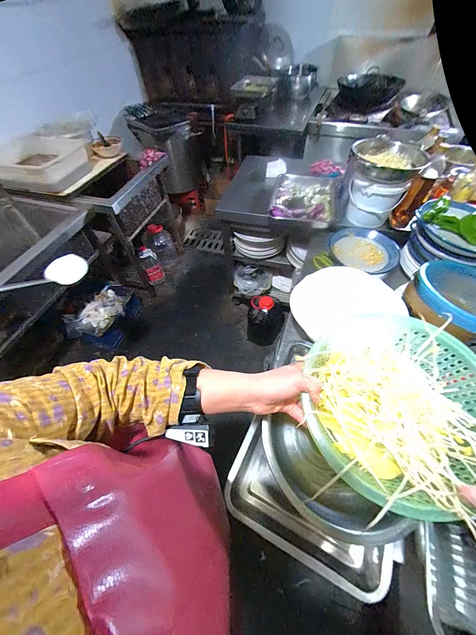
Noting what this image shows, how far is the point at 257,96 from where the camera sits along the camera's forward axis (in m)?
1.789

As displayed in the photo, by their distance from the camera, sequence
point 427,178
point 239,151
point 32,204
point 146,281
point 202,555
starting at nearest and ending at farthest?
point 202,555 < point 427,178 < point 32,204 < point 146,281 < point 239,151

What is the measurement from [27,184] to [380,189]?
1659mm

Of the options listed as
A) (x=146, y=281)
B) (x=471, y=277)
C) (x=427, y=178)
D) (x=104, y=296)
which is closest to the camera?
(x=471, y=277)

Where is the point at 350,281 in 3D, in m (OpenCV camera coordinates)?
(0.361, -0.117, 0.769)

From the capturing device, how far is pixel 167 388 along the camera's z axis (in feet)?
1.037

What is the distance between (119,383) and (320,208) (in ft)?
3.758

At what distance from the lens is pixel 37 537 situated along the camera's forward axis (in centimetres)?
14.2

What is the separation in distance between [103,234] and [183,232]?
30.32 inches

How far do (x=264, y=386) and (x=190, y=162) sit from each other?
251.6 cm

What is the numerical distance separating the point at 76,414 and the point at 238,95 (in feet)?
7.762

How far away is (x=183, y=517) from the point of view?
0.239 metres

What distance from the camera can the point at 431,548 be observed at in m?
0.366

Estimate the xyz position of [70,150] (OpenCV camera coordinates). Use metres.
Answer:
(-0.924, -0.920, 1.319)

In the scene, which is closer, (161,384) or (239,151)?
(161,384)

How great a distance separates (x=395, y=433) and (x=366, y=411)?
0.044m

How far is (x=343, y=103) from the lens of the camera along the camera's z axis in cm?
202.7

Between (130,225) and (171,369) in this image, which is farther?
(130,225)

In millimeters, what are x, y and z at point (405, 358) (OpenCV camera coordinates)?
(266, 65, 380)

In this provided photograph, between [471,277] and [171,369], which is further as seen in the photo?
[471,277]

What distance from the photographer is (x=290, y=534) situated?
44.5cm

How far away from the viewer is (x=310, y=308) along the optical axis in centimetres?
76.4

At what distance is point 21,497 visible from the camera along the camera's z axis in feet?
0.512
